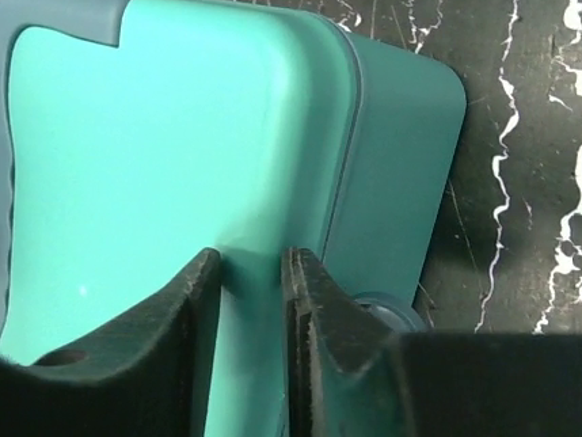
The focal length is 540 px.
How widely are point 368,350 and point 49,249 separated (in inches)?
6.44

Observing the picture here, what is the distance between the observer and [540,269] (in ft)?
0.820

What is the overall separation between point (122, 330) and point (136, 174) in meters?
0.091

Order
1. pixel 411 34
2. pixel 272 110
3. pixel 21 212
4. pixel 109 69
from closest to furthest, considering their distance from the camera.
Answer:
pixel 272 110 → pixel 109 69 → pixel 21 212 → pixel 411 34

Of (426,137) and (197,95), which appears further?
(426,137)

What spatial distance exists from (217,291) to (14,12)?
0.140 metres

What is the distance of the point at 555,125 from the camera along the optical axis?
0.775 ft

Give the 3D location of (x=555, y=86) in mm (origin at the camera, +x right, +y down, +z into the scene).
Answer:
(117, -58, 234)

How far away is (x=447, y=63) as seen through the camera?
0.848 feet

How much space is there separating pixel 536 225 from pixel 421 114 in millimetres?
90

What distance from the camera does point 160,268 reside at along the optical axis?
0.168 metres

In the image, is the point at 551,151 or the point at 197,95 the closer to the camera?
the point at 197,95

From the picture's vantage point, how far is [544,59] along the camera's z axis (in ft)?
0.769

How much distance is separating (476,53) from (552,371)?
0.803 ft

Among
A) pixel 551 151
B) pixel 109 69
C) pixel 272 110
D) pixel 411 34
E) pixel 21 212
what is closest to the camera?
pixel 272 110

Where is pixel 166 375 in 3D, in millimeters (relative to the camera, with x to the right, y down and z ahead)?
(-17, 21, 74)

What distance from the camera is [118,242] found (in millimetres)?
178

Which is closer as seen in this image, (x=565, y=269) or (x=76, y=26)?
(x=76, y=26)

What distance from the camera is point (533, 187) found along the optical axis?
246mm

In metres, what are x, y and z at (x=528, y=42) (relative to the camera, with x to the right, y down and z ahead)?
(0.106, -0.079, 0.237)

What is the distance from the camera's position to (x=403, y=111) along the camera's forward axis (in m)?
0.187

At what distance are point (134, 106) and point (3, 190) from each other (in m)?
0.090

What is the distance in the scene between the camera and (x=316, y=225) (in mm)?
155
